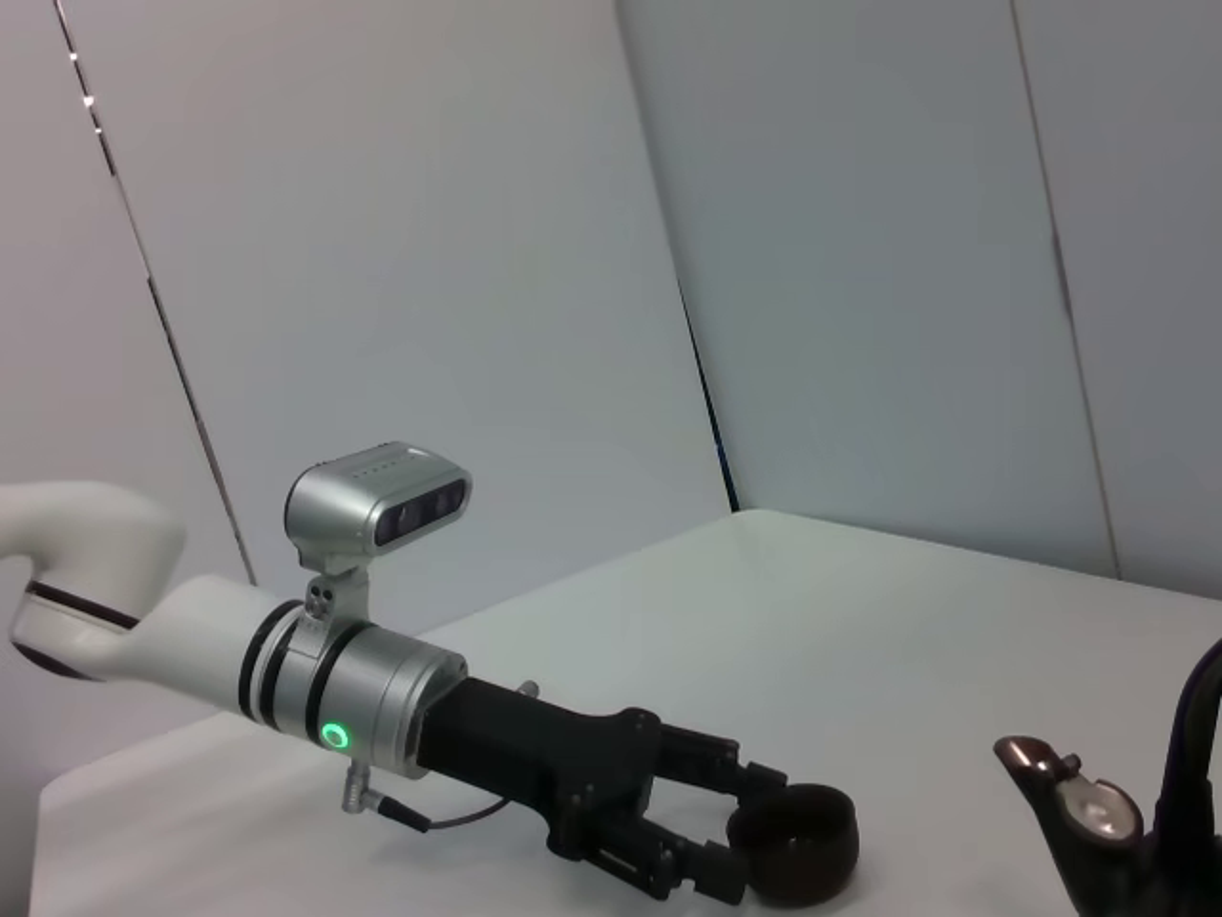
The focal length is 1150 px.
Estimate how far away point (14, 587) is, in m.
0.798
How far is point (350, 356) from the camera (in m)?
0.874
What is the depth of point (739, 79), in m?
0.845
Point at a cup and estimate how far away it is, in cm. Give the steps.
Position in the image: (793, 845)
Edges: (742, 855), (857, 836)
Apparent size = sqrt((857 - 742)^2 + (855 - 836)^2) = 117 px
True size: about 4.6 cm
Distance from the camera = focal length * true size / apparent size = 1150 * 4.6 / 117 = 45.2 cm
